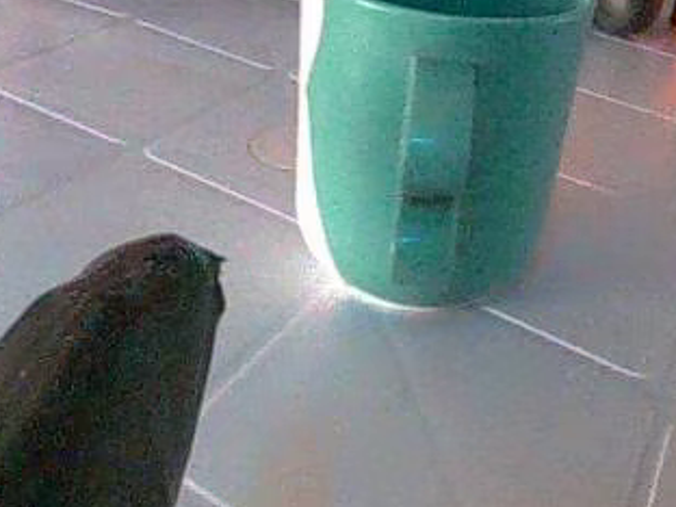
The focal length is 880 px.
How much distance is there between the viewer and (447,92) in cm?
21.6

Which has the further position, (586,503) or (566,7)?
(566,7)

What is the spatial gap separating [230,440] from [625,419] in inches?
4.06

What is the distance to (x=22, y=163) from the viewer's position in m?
0.335

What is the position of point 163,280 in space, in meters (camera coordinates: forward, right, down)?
(0.087, -0.017, 0.003)

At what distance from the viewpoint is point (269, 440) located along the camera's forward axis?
0.713 feet

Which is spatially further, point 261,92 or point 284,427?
point 261,92

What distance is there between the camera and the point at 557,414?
9.08 inches

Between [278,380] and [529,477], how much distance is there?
0.070 metres

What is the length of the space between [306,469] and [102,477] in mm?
141

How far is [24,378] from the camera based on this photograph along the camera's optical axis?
7.1 centimetres

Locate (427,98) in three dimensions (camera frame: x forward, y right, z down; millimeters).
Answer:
(218, 23, -39)

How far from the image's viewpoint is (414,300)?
26.1 centimetres

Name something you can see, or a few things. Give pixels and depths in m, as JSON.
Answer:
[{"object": "mug", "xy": [432, 124], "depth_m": 0.220}]

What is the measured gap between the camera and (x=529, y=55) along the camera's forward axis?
8.34 inches

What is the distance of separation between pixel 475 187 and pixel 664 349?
0.267 feet

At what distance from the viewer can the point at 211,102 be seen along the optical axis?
397 millimetres

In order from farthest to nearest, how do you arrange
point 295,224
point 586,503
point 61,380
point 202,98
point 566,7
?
point 202,98, point 295,224, point 566,7, point 586,503, point 61,380
